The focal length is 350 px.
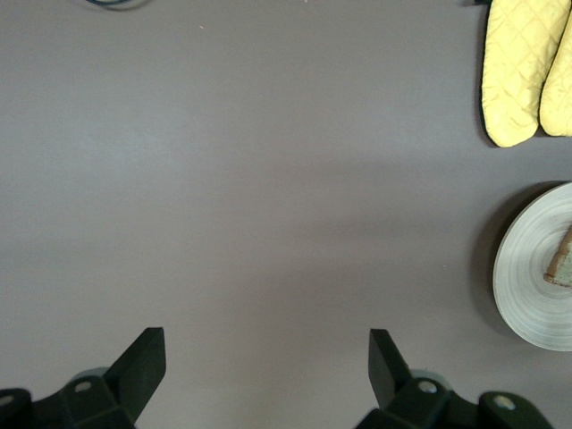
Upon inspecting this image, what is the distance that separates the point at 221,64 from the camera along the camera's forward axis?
0.505 meters

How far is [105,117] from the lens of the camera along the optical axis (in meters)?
0.502

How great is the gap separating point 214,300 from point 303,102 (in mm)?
345

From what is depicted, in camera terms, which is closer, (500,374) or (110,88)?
(110,88)

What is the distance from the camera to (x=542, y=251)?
1.941 ft

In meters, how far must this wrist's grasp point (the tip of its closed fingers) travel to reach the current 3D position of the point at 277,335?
0.447

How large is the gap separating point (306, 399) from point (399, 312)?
0.750 feet

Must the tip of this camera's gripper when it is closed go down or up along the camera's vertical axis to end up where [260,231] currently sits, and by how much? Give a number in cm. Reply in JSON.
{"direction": "up", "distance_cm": 4.1}

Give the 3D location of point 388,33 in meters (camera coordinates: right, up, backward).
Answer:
(0.151, 0.280, -0.521)

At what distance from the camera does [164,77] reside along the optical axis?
501 millimetres

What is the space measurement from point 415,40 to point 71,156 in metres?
0.546

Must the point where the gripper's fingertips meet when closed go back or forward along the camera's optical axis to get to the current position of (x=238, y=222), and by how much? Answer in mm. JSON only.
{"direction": "forward", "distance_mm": 384}

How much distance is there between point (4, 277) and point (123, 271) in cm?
17.7

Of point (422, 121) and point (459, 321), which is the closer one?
point (422, 121)

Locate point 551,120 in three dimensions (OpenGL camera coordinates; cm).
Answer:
(41.5, 15.5, -54.1)

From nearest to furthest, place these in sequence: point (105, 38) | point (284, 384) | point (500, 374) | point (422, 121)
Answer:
point (105, 38) < point (422, 121) < point (284, 384) < point (500, 374)

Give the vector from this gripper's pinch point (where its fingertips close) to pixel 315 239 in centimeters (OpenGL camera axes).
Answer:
(5.4, 2.9, -40.2)

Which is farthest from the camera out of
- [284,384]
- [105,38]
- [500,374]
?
[500,374]

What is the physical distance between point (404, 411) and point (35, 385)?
2.245ft

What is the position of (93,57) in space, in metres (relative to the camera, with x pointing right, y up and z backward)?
(-0.277, 0.228, -0.487)

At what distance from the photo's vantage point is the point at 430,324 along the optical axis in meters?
0.616

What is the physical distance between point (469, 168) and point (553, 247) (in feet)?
0.667

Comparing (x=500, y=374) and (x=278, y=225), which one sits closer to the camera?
(x=278, y=225)

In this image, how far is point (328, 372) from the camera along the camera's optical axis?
0.612 m

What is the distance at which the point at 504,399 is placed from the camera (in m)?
0.098

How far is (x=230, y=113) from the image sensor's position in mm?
518

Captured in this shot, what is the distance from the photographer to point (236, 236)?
0.552 meters
